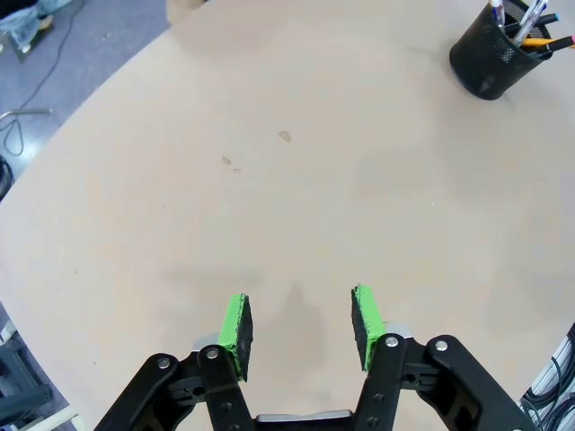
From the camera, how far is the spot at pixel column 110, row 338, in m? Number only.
0.273
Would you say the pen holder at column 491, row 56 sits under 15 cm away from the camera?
No.
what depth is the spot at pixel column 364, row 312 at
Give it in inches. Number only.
4.9
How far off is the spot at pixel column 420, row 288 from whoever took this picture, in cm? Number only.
28.2
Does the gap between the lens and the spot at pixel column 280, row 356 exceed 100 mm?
Yes.
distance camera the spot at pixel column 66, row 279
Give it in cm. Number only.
27.6
